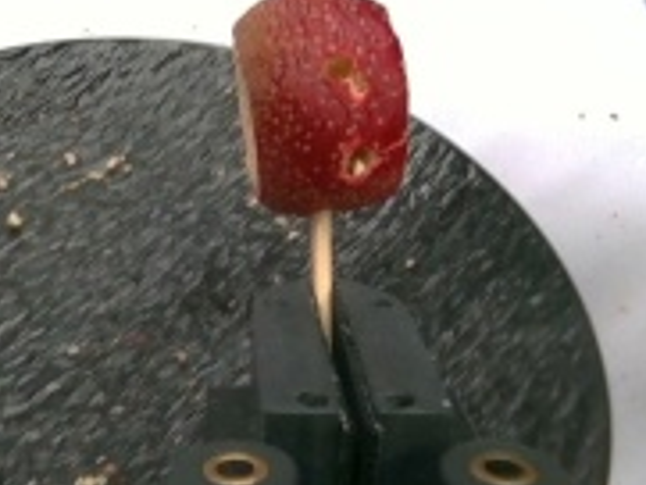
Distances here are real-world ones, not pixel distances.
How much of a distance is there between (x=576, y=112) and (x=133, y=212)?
0.193 m

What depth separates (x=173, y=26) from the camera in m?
0.305

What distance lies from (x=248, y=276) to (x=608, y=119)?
18.6 cm

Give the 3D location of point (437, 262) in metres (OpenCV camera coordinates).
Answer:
(0.031, 0.006, 0.220)

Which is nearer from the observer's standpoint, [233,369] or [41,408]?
[41,408]

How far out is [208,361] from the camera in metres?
0.185

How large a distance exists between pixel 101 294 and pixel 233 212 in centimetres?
4.9

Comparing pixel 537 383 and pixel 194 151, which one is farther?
pixel 194 151

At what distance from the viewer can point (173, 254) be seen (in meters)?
0.207

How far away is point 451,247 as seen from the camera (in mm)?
223

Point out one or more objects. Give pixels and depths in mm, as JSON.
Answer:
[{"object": "plate", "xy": [19, 358], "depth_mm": 171}]

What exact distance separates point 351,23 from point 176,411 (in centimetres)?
10.8

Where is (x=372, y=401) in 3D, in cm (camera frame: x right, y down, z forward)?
(0.5, 1.6, 7.9)

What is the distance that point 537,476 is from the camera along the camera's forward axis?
71 mm

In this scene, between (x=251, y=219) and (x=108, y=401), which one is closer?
(x=108, y=401)

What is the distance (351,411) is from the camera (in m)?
0.085

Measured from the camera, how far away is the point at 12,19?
284 millimetres

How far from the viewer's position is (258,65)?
9.4 cm
